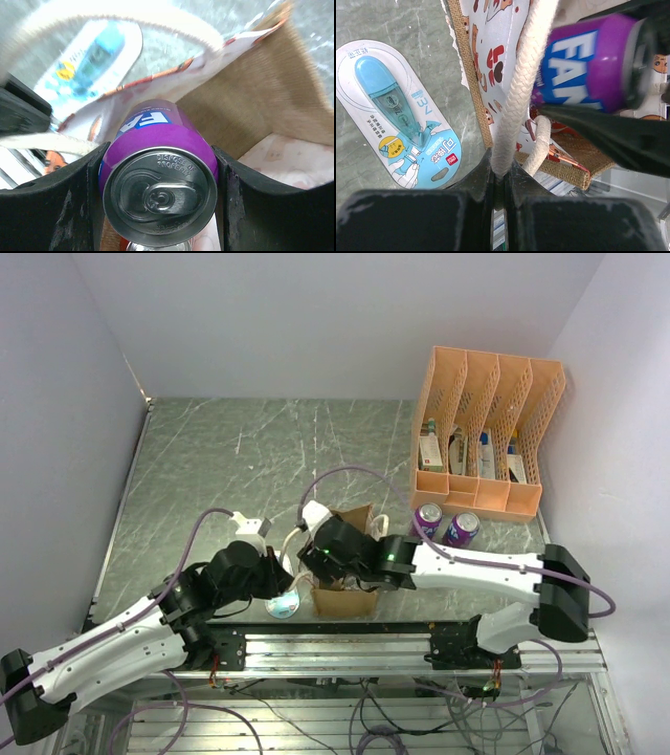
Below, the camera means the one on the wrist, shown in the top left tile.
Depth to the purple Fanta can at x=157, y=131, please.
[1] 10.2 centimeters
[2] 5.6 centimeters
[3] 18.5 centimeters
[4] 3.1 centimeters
[1]
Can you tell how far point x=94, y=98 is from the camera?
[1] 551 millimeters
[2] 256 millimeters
[2]
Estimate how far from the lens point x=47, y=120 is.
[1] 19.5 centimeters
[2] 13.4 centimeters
[2]
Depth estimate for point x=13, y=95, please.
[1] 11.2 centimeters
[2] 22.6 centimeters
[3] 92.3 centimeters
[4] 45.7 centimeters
[1]
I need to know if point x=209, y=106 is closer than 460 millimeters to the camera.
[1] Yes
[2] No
[1]
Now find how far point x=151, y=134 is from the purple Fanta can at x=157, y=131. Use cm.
0.3 centimeters
